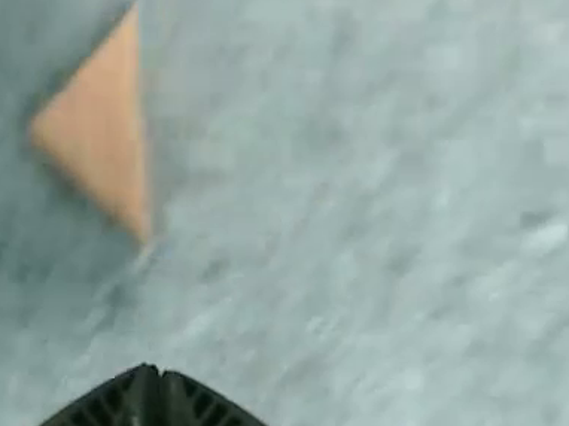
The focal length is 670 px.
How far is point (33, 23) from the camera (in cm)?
15.4
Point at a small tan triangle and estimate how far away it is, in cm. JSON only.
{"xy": [100, 131], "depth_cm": 15.4}
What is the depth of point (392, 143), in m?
0.157
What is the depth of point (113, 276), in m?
0.154
